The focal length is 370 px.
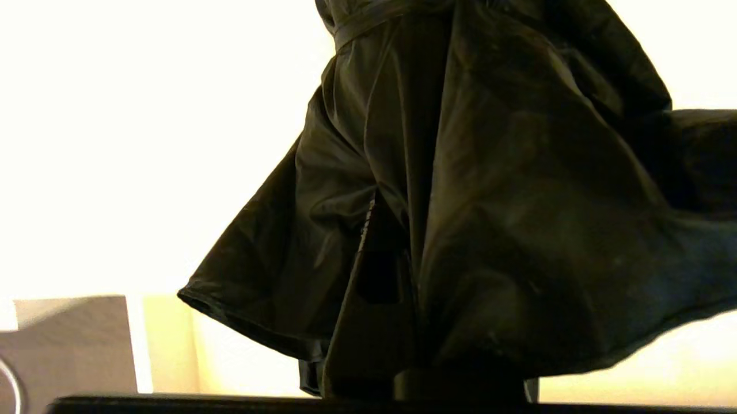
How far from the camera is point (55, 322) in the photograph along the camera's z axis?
2.264ft

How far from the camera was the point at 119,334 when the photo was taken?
68.6 cm

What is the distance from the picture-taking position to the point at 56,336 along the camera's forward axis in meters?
0.69

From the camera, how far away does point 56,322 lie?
0.69m

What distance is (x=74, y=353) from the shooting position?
2.271ft
